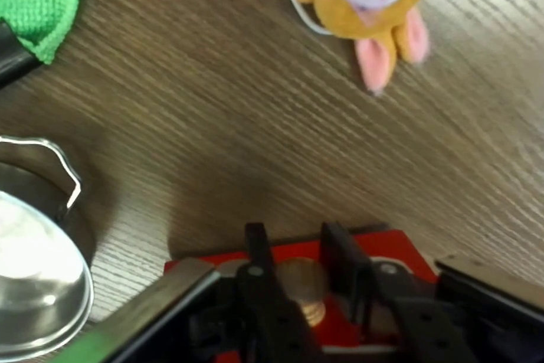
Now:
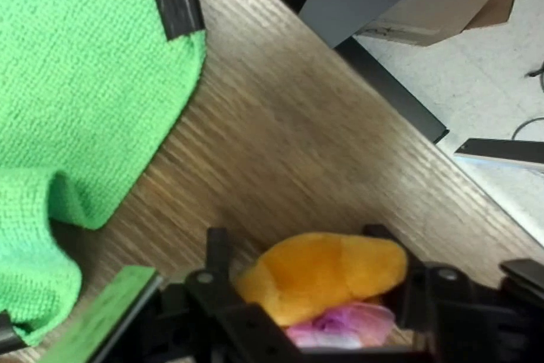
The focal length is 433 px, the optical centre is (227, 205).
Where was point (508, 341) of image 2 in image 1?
on the gripper
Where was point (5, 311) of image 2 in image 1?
[2, 19]
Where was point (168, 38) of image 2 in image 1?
out of view
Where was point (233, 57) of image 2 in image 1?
out of view
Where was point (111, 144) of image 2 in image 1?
out of view
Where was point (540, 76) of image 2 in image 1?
out of view
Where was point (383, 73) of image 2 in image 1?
out of view
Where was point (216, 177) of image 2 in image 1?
out of view
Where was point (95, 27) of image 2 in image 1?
out of view
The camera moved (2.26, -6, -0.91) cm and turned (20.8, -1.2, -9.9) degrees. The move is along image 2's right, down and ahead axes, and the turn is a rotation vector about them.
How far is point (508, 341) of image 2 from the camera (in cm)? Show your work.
In image 1: it moves with the camera, so can't triangulate
Depth ~ 11.0 cm
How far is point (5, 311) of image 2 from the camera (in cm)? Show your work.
In image 1: (2, 19)
Lens distortion: small
Corrected for the turn = (2, 19) rotated by (-20.8, 1.2, 9.9) degrees = (52, 156)
Parallax in y = 156 - 311 = -155 px
Pixels from centre = 156 - 205 = -49 px
Depth = (focal length * move down - pixels from centre * move ahead) / parallax = (433 * (-6) - (-49) * (-0.91)) / (-155) = (-2598 - 44.59) / (-155) = -2642.59 / (-155) = 17.0 cm
